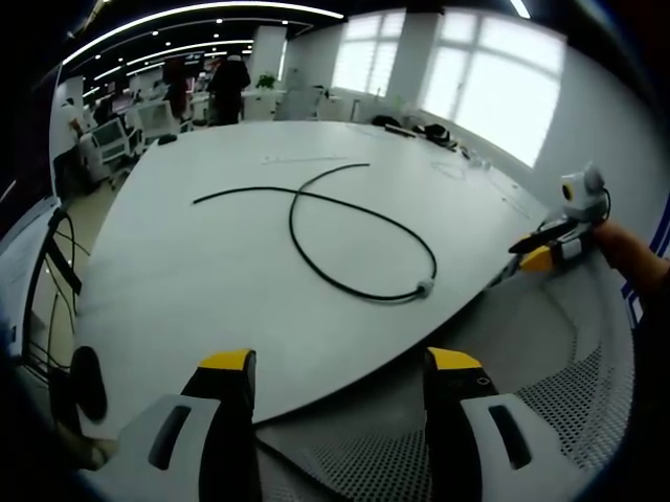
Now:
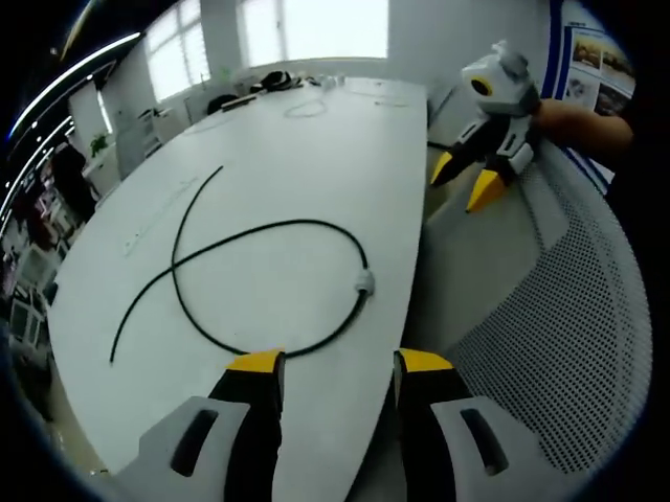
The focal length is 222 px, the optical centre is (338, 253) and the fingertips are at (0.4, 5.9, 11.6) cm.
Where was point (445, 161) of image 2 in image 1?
[524, 237]
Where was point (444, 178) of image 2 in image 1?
[518, 252]
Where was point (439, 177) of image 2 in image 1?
[515, 249]
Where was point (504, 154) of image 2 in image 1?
[560, 240]
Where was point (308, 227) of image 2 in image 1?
[408, 235]
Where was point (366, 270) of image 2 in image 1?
[432, 279]
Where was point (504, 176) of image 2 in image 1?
[554, 259]
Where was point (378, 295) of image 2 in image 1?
[429, 300]
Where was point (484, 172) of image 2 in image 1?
[542, 247]
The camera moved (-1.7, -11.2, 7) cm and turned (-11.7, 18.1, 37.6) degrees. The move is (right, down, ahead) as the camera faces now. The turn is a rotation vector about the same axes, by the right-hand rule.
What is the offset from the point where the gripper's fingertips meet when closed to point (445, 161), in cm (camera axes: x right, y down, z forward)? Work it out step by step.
Same point in image 1: (524, 237)
Lens distortion: too large to triangulate
Depth ≈ 23.0 cm
Right of the camera ≈ 13.0 cm
Down from the camera ≈ -11.2 cm
From the fingertips = (right, down, depth) − fingertips = (13.0, -11.2, 23.0) − (0.4, 5.9, 11.6) = (12.6, -17.1, 11.4) cm
Between the fingers? no
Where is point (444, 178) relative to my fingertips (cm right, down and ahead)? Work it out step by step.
Same point in image 1: (518, 252)
Lens distortion: too large to triangulate
Depth ≈ 24.0 cm
Right of the camera ≈ 13.0 cm
Down from the camera ≈ -9.3 cm
From the fingertips = (right, down, depth) − fingertips = (13.0, -9.3, 24.0) − (0.4, 5.9, 11.6) = (12.6, -15.2, 12.4) cm
Between the fingers? no
